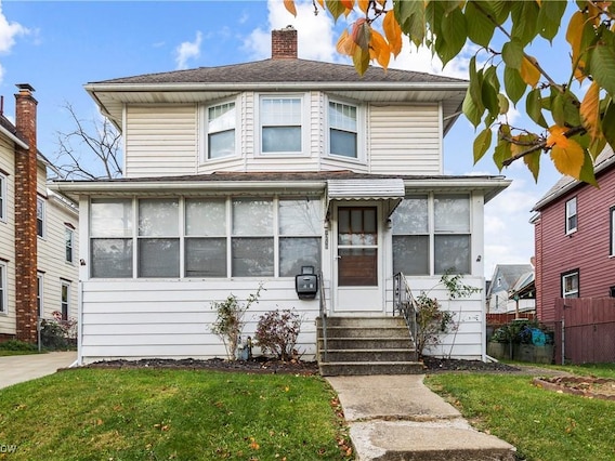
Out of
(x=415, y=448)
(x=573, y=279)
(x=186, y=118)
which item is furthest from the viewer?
(x=573, y=279)

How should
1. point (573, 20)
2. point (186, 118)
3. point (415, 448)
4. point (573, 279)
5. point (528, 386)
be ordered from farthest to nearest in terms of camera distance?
point (573, 279) > point (186, 118) > point (528, 386) > point (415, 448) > point (573, 20)

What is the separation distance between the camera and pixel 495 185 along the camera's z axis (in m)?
10.6

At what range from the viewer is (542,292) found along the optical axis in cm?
2265

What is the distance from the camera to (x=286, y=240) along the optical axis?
36.0 ft

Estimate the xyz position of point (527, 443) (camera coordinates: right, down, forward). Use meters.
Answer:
(2.08, 2.01, 5.33)

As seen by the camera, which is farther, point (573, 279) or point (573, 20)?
point (573, 279)

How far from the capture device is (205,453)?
522cm

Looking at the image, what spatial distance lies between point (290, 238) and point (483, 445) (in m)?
6.38

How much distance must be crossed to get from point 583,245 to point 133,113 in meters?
14.9

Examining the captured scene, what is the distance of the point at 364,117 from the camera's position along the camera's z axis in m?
12.7

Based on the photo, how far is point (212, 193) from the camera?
1088 cm

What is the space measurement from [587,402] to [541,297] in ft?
56.9

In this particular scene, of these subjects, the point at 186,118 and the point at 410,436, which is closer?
the point at 410,436

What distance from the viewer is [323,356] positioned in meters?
9.19

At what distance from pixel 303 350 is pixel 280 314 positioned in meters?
0.80

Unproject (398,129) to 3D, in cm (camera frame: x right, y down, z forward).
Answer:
(206, -228, 1267)

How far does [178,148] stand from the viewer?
12.6m

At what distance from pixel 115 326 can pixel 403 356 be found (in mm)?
5389

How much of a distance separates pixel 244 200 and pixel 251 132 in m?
1.93

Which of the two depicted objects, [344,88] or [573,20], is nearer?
[573,20]

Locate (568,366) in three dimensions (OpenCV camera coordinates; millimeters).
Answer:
(5762, 2995, 12436)

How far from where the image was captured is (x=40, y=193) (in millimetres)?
20082
